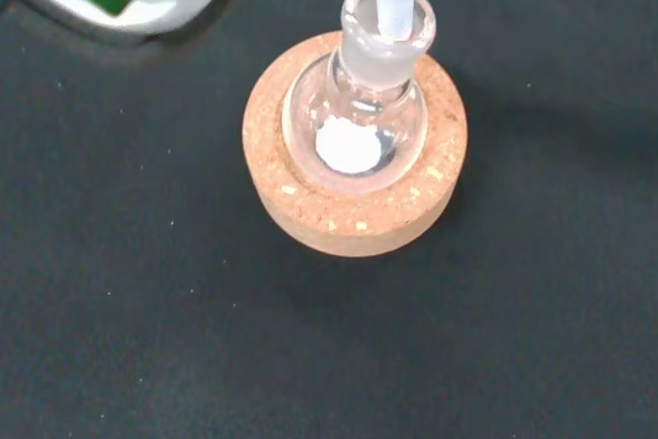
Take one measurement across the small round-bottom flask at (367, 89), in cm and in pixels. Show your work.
Real size ≈ 4.4 cm
Endpoints: (301, 74), (425, 104)
Size in the image = √((425 - 301)² + (104 - 74)²) = 128 px
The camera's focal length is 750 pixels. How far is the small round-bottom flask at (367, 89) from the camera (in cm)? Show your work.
Distance = focal length · real size / size in the image = 750 · 4.4 / 128 = 25.8 cm
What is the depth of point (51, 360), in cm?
25.7
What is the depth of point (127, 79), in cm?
29.7
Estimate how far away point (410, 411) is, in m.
0.257
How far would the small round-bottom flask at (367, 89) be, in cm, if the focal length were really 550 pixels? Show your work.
Distance = focal length · real size / size in the image = 550 · 4.4 / 128 = 18.9 cm
